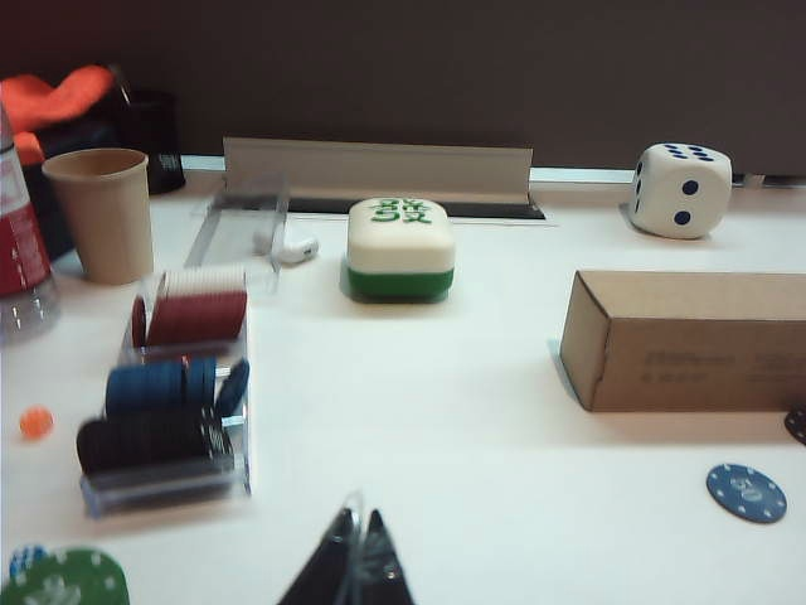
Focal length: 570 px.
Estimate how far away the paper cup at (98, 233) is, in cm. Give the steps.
True size ≈ 10.9 cm
Edge pixels: (94, 149), (101, 284)
Size in pixels = √((101 − 94)² + (284 − 149)²) = 135 px
Distance from the camera = focal length × true size / size in pixels = 570 × 10.9 / 135 = 46.0 cm
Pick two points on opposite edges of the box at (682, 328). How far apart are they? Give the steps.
True size ≈ 9.0 cm
Edge pixels: (682, 272), (682, 411)
Size in pixels = 411 − 272 = 139 px
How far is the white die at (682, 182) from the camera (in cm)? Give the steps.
True size ≈ 10.6 cm
Edge pixels: (672, 239), (690, 143)
Size in pixels = √((690 − 672)² + (239 − 143)²) = 98 px
Distance from the camera = focal length × true size / size in pixels = 570 × 10.6 / 98 = 61.7 cm
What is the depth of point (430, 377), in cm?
38.2
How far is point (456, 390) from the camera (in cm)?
37.2
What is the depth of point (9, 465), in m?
0.304
